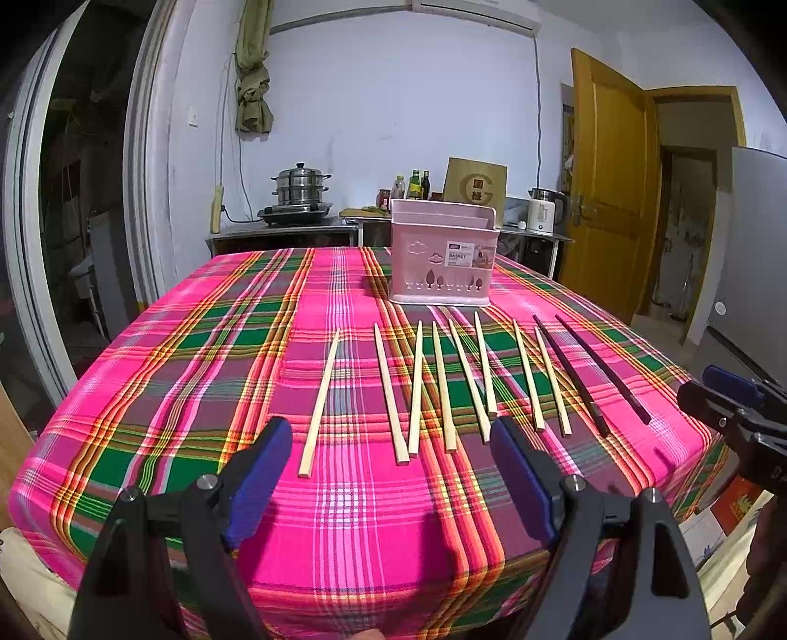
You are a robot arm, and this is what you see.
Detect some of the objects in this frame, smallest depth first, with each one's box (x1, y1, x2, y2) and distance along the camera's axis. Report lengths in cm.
1. wooden chopstick: [298, 329, 340, 478]; 16.4 cm
2. wooden chopstick: [374, 323, 410, 465]; 18.0 cm
3. wooden chopstick: [534, 326, 572, 437]; 19.6 cm
4. wooden chopstick: [432, 321, 457, 452]; 20.2 cm
5. wooden chopstick: [449, 318, 491, 444]; 20.5 cm
6. wooden chopstick: [408, 320, 423, 456]; 21.0 cm
7. black chopstick: [533, 315, 610, 438]; 21.3 cm
8. wooden chopstick: [474, 312, 498, 420]; 22.6 cm
9. black chopstick: [555, 315, 651, 424]; 23.2 cm
10. pink plastic basket: [389, 199, 499, 306]; 38.0 cm
11. cardboard box: [443, 158, 507, 228]; 120.1 cm
12. white electric kettle: [527, 188, 569, 235]; 125.3 cm
13. green glass bottle: [407, 170, 422, 199]; 158.3 cm

